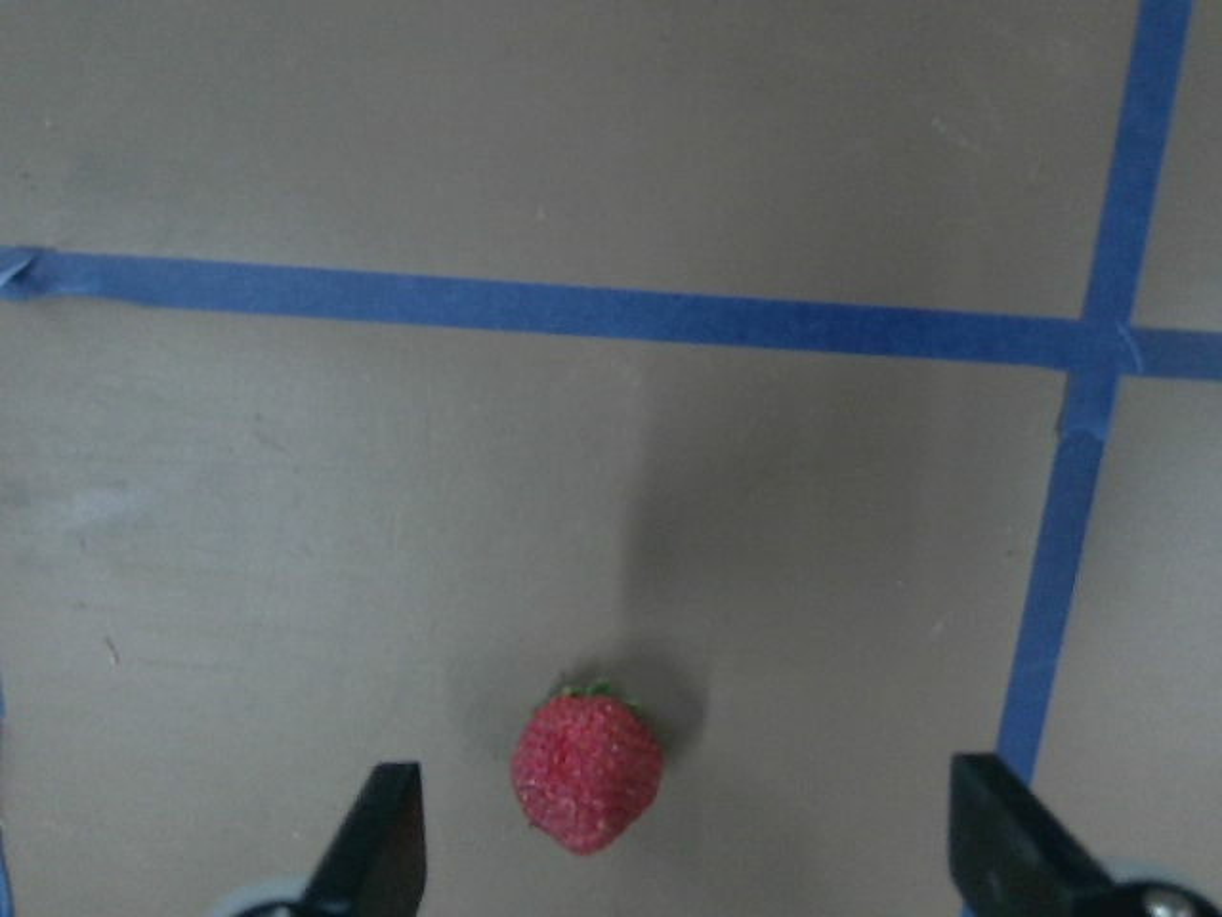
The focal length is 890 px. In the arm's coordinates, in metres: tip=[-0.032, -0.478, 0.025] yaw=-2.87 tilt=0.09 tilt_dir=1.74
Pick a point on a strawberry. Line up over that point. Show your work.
Strawberry: pixel (587, 759)
Going straight down, the gripper lands at: (671, 686)
Offset right in the image ≈ -0.018 m
Offset up in the image ≈ -0.003 m
Image right, in the arm's axes = (cos(yaw), sin(yaw)) = (cos(-2.87), sin(-2.87)) = (-0.963, -0.268)
Image up, in the arm's axes = (-sin(yaw), cos(yaw)) = (0.268, -0.963)
Move = offset right * image right + offset up * image up = -0.018 * (-0.963, -0.268) + (-0.003) * (0.268, -0.963) = (0.017, 0.008) m
Goal = tip + move = (-0.032, -0.478) + (0.017, 0.008) = (-0.015, -0.470) m
Distance to move = sqrt(0.017^2 + 0.008^2) = 0.019 m
Lined up to begin with (within 0.02 m)? 0.019 < 0.02, so yes
